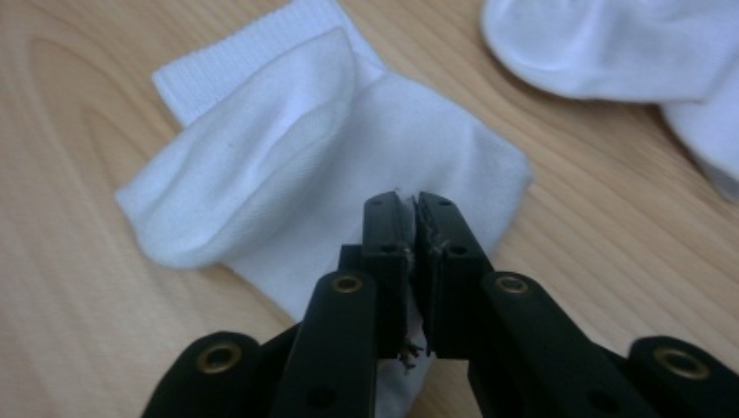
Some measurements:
Give me the depth of the folded white sock near (288, 164). Answer: 111 mm
What is the distance between the camera and the point at (457, 389)? Answer: 86 mm
Estimate the camera's range to the point at (595, 33). Answer: 134 mm
Estimate, in the real 3D scene, the distance from the point at (595, 33) to the folded white sock near (288, 164). Answer: 117 mm
What's the distance from my viewpoint to the point at (25, 35)? Answer: 136 mm
Tell me the distance from the viewpoint to the point at (687, 303). Answer: 118 mm
